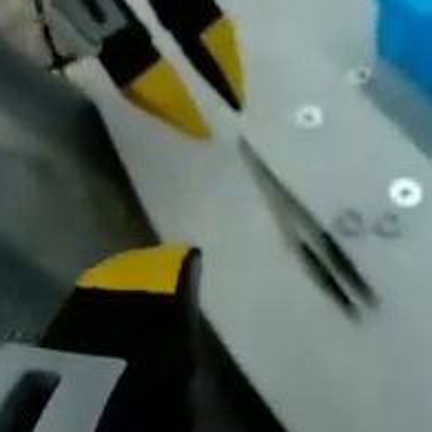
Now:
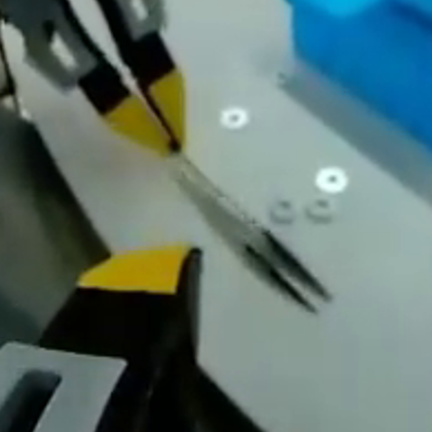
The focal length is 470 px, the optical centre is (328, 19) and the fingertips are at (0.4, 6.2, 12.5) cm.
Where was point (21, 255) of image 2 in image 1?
[76, 245]
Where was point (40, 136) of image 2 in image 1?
[103, 124]
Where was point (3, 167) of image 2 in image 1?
[61, 154]
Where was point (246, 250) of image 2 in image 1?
[303, 252]
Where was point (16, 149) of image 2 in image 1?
[75, 136]
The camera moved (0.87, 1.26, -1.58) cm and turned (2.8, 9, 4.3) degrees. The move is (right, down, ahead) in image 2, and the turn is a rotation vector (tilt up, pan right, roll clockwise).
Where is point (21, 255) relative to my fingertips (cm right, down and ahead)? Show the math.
Match in image 1: (76, 245)
Lens distortion: too large to triangulate
Depth by eye ≈ 18.4 cm
Right of the camera ≈ -16.1 cm
Down from the camera ≈ 12.4 cm
From the fingertips = (right, down, depth) - fingertips = (-16.1, 12.4, 18.4) - (0.4, 6.2, 12.5) = (-16.5, 6.2, 5.9) cm
Between the fingers? no
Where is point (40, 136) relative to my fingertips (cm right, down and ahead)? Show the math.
Match in image 1: (103, 124)
Lens distortion: too large to triangulate
Depth by eye ≈ 26.3 cm
Right of the camera ≈ -19.1 cm
Down from the camera ≈ 7.7 cm
From the fingertips = (right, down, depth) - fingertips = (-19.1, 7.7, 26.3) - (0.4, 6.2, 12.5) = (-19.5, 1.5, 13.8) cm
Between the fingers? no
